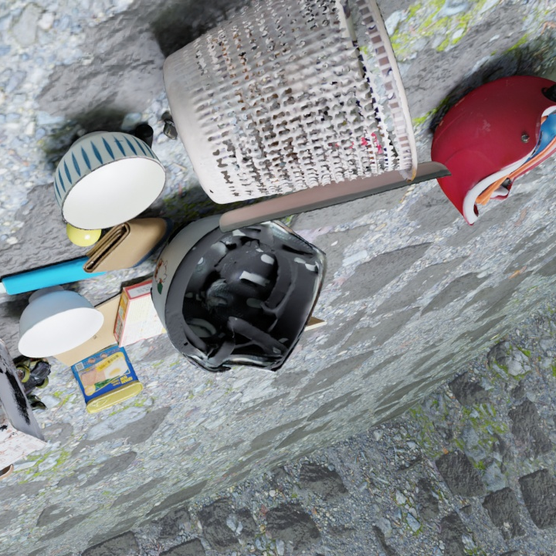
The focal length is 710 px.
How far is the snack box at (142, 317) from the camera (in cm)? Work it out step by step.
Edge pixels: (127, 286), (141, 340)
True size ~ 8.7 cm
Size in pixels = sqrt((141 - 127)**2 + (340 - 286)**2) = 56 px
Depth = focal length * true size / size in pixels = 710 * 8.7 / 56 = 110.3 cm
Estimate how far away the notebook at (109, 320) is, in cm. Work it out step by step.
Edge pixels: (142, 276), (74, 364)
True size ~ 17.6 cm
Size in pixels = sqrt((142 - 74)**2 + (364 - 276)**2) = 111 px
Depth = focal length * true size / size in pixels = 710 * 17.6 / 111 = 112.6 cm
